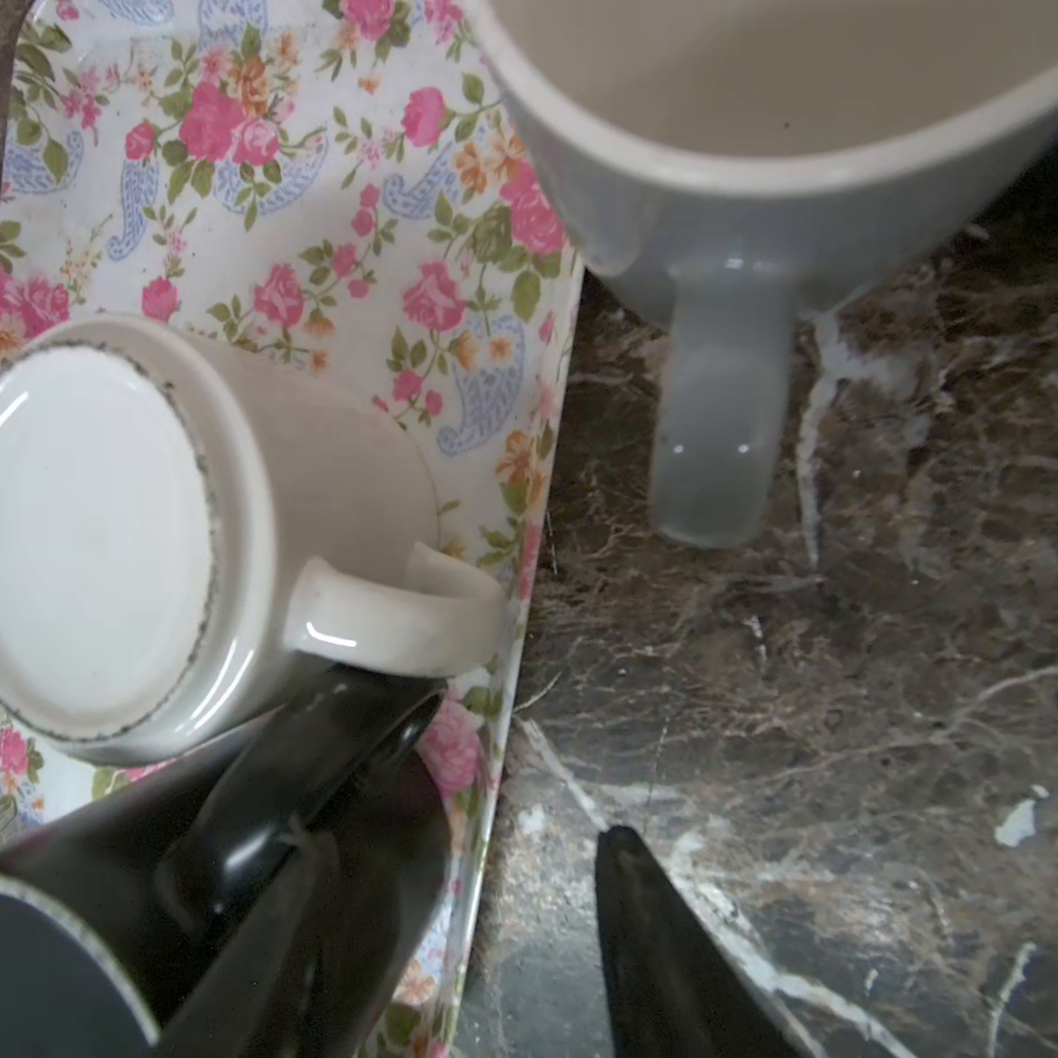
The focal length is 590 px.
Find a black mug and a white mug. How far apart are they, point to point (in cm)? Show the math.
Black mug: at (93, 942), depth ≈ 8.9 cm
White mug: at (186, 541), depth ≈ 10.1 cm
Gap in the image plane ≈ 5.7 cm
Depth gap = 10.1 − 8.9 = 1.2 cm
Distance = √(gap in the image plane² + depth gap²) = √(5.7² + 1.2²) = 5.8 cm
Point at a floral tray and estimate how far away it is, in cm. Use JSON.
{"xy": [269, 178], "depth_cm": 19.1}
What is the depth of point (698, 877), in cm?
15.5
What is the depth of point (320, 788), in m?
0.10
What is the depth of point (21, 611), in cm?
11.5
